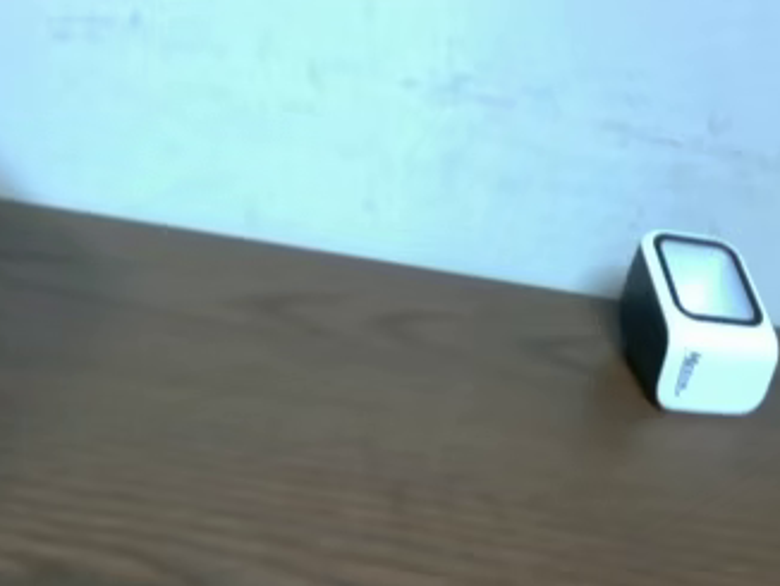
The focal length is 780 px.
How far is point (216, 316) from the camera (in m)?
0.506
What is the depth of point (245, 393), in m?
0.450
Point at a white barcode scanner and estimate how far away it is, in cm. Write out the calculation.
Pixel: (699, 338)
Opposite edges: (620, 322), (769, 322)
Size in the image = 769 - 620 = 149 px
Actual size ≈ 10.6 cm
Distance from the camera = focal length · actual size / size in the image = 780 · 10.6 / 149 = 55.5 cm
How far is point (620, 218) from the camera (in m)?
0.629
